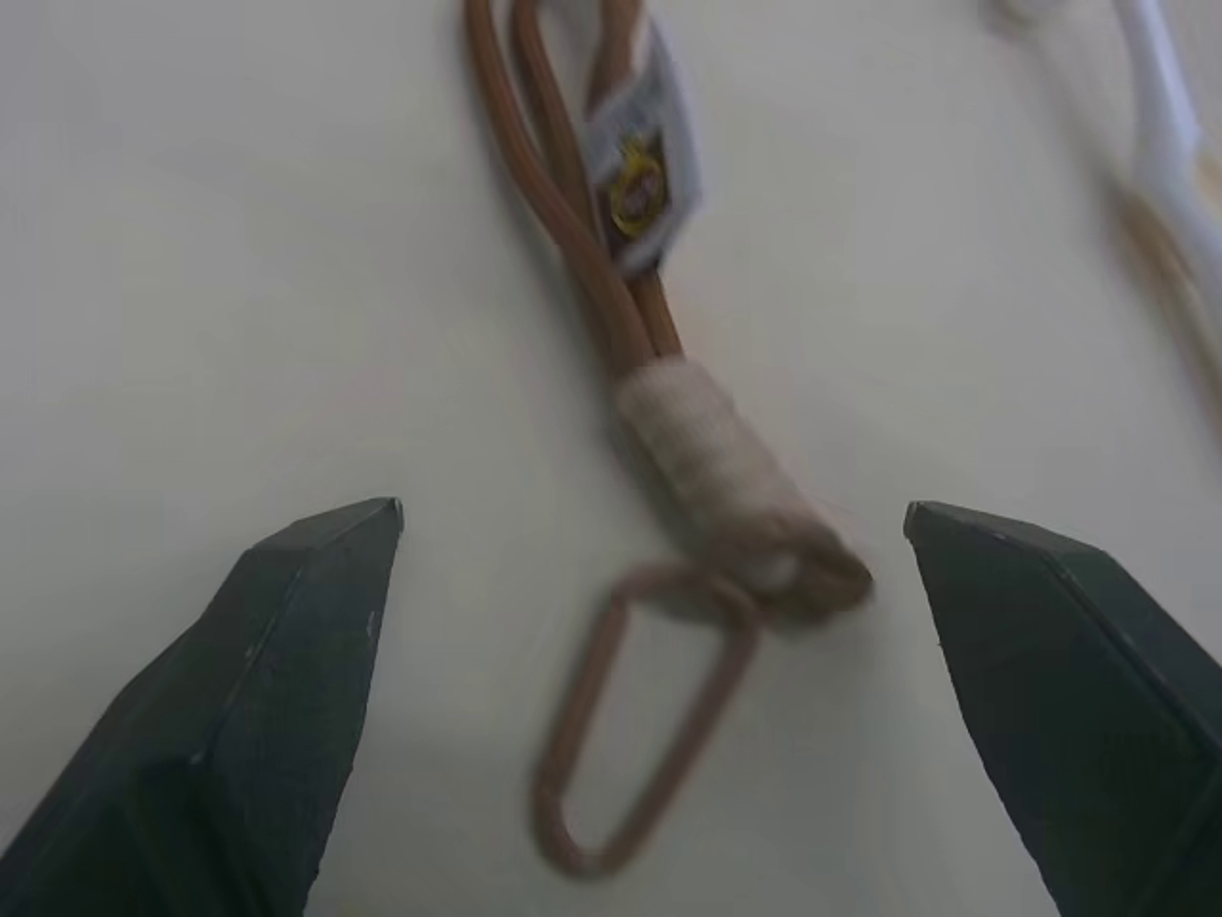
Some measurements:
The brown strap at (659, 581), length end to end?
About 4.2 cm.

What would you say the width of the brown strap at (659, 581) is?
Approximately 1.8 cm.

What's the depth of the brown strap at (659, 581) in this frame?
About 10.5 cm from the camera.

